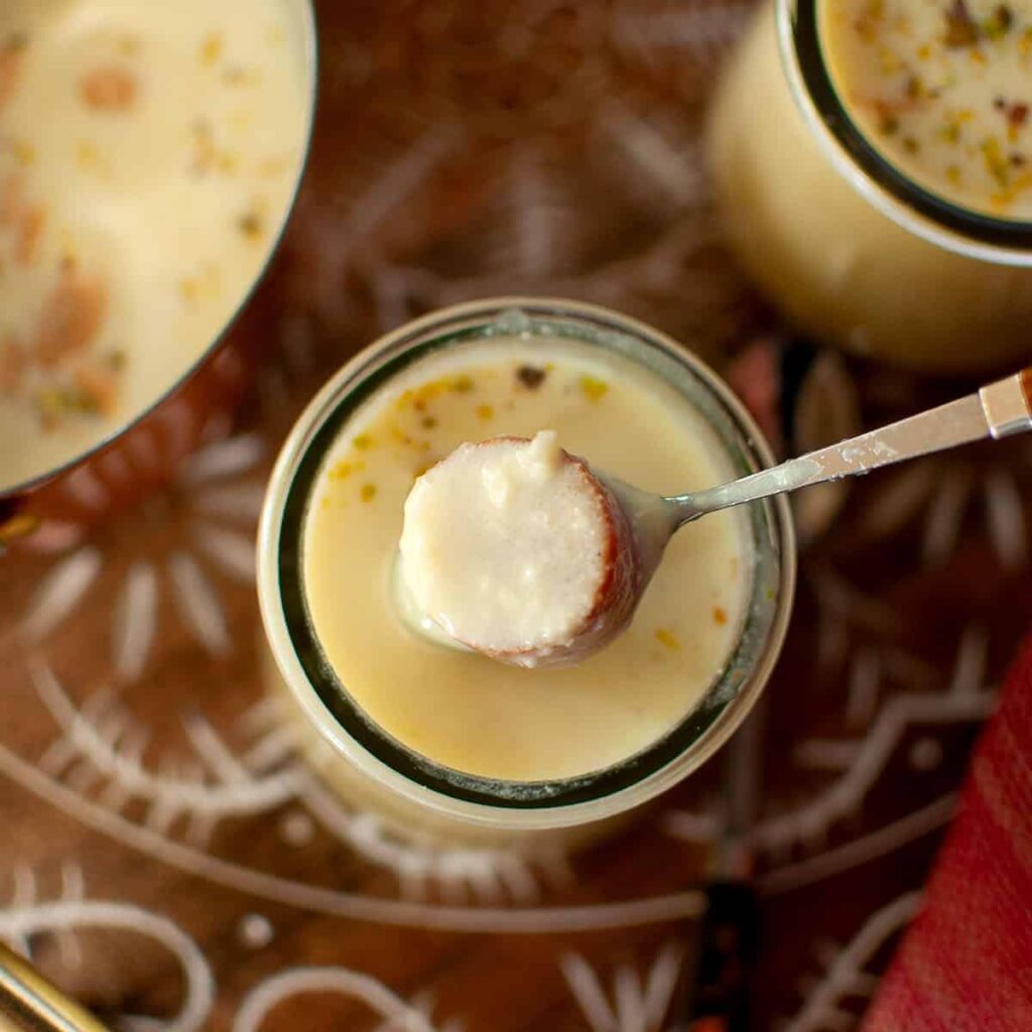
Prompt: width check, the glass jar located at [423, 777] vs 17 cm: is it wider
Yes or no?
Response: No

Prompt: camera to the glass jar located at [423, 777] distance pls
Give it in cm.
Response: About 26.1 cm

